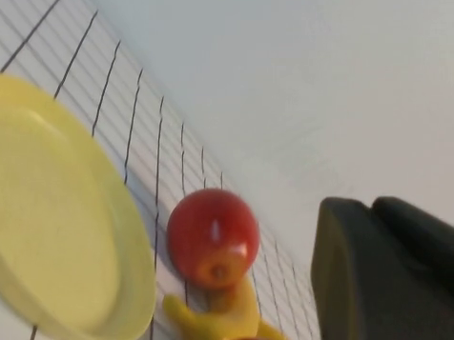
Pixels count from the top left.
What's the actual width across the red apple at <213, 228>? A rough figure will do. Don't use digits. eight centimetres
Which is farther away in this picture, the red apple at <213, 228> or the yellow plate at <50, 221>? the red apple
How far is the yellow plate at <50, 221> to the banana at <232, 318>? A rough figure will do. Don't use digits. eighteen centimetres
